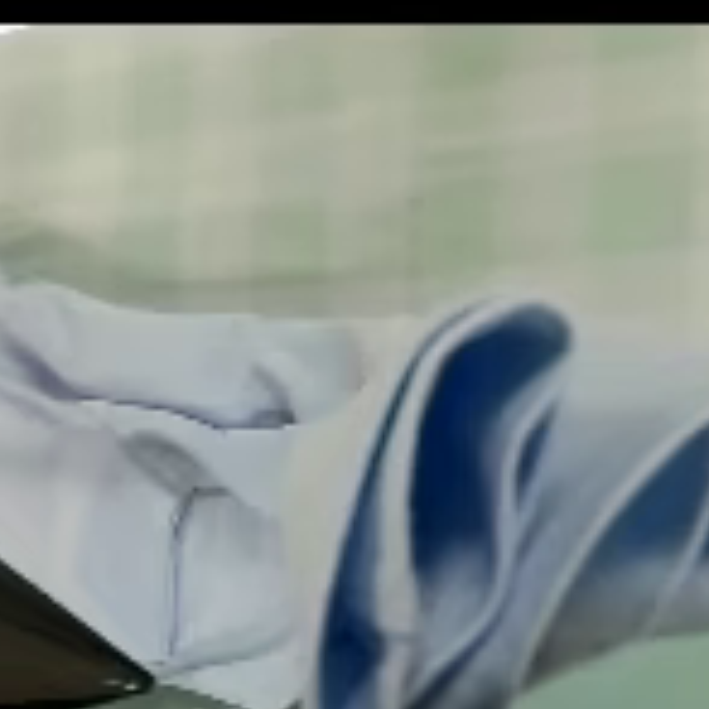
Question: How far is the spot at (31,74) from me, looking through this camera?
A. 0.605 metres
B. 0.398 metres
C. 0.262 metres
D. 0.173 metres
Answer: A.

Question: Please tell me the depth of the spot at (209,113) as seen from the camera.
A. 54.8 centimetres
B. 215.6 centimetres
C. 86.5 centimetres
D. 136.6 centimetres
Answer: A.

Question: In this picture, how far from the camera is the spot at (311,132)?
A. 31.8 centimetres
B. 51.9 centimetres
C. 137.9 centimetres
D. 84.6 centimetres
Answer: B.

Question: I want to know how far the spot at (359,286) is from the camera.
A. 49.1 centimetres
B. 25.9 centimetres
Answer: A.

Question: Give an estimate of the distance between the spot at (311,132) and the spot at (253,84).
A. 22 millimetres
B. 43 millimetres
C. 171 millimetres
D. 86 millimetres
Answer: B.

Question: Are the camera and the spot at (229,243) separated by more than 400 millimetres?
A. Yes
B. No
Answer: A.

